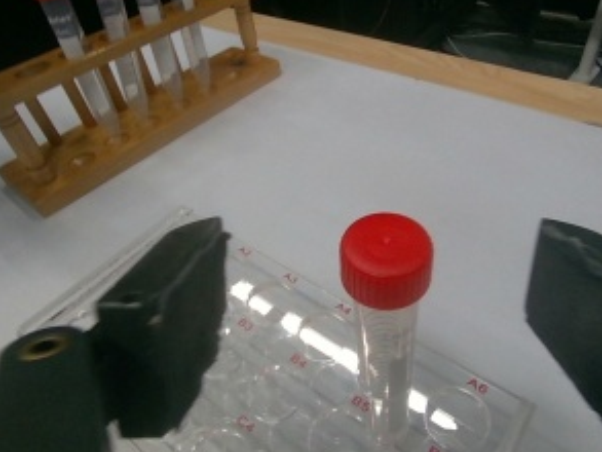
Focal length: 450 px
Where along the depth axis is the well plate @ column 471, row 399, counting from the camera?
12.5 centimeters.
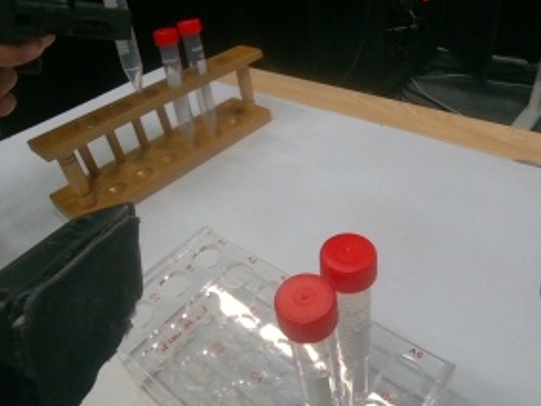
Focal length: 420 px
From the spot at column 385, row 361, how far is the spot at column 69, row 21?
30.6 centimeters.
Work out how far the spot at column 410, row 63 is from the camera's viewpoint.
183.7 centimeters.
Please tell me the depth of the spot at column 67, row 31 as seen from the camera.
30.7 centimeters.
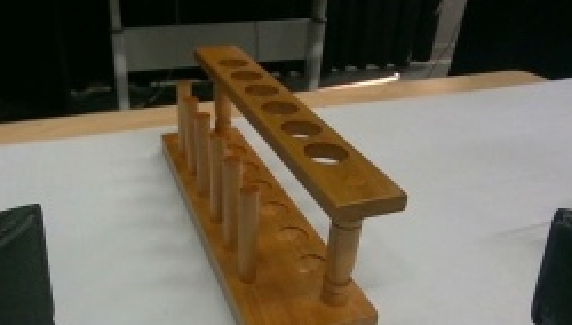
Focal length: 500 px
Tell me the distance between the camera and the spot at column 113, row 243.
30.5 centimeters.
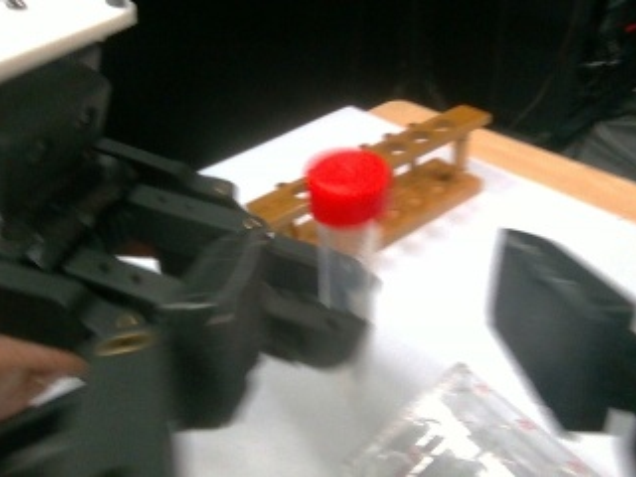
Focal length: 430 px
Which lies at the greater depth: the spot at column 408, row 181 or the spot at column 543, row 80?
The spot at column 543, row 80.
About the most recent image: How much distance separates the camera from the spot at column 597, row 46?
158.1 centimeters.
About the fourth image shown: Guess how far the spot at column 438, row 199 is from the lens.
42.2 centimeters.
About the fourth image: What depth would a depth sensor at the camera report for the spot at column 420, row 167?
46.9 centimeters.
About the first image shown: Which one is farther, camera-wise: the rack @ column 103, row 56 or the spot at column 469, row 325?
The rack @ column 103, row 56.
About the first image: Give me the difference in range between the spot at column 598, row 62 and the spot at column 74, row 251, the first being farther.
120.1 centimeters.
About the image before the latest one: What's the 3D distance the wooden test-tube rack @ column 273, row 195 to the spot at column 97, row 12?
198.6 centimeters.
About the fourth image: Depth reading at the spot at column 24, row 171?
12.9 centimeters.
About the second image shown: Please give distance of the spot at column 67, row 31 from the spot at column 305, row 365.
29.1 centimeters.
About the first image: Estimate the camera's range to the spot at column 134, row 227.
30.4 centimeters.
